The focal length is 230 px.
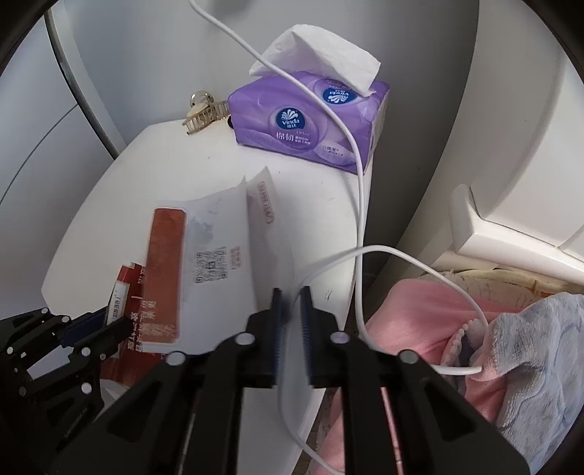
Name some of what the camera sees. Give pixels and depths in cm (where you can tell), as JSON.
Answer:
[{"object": "white leaflet", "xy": [226, 262], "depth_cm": 16.6}, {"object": "white cable", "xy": [359, 204]}, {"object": "red leaflet", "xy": [120, 295], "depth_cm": 13.6}]

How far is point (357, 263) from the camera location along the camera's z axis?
17.1cm

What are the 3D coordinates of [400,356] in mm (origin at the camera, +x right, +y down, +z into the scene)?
(39, 40, 63)

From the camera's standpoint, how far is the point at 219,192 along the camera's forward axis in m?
0.209

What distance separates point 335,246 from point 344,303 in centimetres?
4.9

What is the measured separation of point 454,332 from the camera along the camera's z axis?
0.446 feet

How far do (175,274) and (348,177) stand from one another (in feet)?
0.593

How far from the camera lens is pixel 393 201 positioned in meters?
0.366

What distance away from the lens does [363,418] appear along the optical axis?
41 millimetres

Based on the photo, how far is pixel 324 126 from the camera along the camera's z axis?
176 millimetres

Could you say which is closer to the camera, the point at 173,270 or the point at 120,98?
the point at 173,270

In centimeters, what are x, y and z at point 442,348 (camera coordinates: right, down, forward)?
(12.9, 8.9, 13.8)

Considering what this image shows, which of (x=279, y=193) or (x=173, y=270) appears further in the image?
(x=279, y=193)

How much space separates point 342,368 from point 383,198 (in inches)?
14.18

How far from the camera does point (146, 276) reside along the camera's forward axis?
15.3 cm

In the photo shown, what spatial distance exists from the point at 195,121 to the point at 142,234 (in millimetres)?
174

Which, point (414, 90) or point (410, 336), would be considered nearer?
point (410, 336)

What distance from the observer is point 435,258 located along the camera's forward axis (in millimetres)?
190
